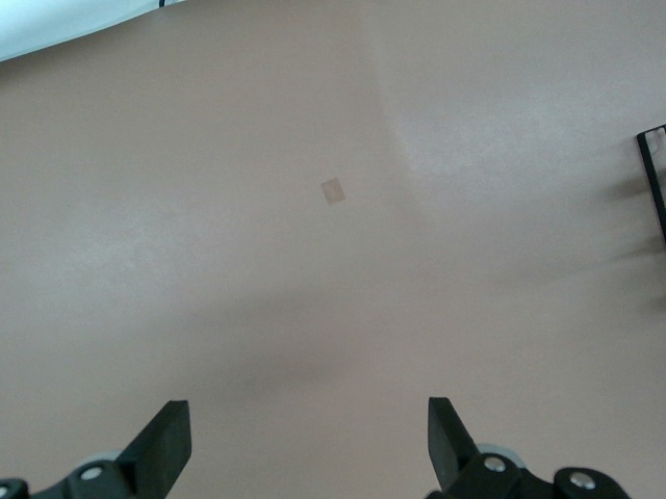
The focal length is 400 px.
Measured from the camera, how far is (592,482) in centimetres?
9.2

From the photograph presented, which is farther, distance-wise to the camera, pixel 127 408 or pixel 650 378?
pixel 127 408

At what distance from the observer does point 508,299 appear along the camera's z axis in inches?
20.33

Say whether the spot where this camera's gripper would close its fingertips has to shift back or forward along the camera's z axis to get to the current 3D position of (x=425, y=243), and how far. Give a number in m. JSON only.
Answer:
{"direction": "forward", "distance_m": 0.354}

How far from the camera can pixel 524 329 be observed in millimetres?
518

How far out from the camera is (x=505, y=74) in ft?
1.62

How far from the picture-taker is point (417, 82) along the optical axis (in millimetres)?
503

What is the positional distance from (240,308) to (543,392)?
41.4 centimetres

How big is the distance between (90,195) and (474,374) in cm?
57.0

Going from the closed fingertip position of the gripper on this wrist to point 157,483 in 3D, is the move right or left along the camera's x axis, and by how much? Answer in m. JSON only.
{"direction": "left", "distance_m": 0.045}

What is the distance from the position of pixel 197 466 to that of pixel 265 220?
1.187 ft

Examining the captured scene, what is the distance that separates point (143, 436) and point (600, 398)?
578 mm

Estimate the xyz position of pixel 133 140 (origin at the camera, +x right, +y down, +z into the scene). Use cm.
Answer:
(-27.1, -15.2, 53.7)

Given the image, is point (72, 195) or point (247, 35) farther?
point (72, 195)

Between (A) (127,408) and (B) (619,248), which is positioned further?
(A) (127,408)

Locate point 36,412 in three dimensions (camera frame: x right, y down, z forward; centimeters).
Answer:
(-43.3, 22.9, 57.8)

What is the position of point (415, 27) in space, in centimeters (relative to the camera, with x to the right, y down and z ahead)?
(9.9, -28.2, 49.8)

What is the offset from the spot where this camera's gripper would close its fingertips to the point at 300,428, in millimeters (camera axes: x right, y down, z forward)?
(-39, 178, 387)

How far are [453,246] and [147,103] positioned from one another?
444mm

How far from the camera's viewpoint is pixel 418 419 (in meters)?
0.54

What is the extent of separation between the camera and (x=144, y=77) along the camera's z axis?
529mm

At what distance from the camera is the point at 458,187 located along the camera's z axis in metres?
0.51

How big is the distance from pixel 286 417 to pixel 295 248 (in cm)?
23.2

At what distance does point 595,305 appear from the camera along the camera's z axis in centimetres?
50.8

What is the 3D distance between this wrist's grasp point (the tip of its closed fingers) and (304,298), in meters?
0.37
